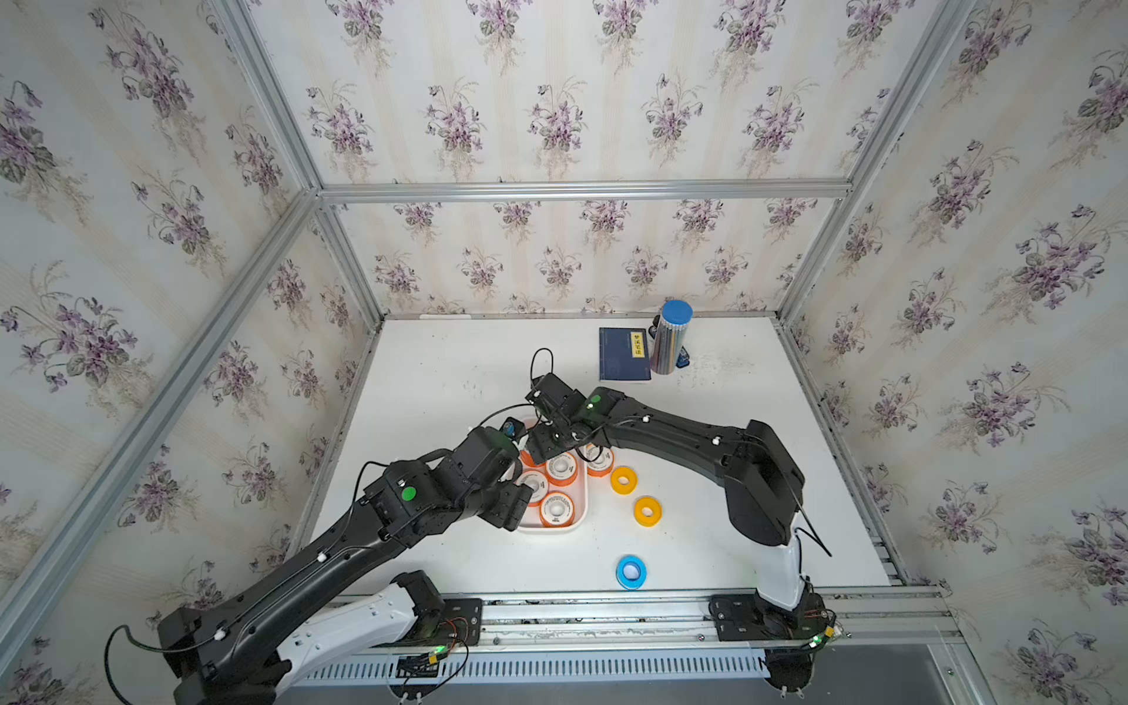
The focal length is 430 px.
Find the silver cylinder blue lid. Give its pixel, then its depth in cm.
(670, 342), 100.9 cm
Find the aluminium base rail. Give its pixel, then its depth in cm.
(529, 637), 73.7 cm
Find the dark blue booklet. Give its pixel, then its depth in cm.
(623, 352), 114.0 cm
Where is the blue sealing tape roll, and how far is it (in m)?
(631, 572), 0.800 m
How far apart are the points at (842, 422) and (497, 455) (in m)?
0.927
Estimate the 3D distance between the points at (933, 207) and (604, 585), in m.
0.939
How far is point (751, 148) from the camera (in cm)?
93.2
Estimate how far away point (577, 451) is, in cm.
76.5
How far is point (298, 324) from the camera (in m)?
0.929
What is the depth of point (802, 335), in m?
1.219
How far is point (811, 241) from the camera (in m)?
1.095
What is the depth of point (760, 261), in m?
1.152
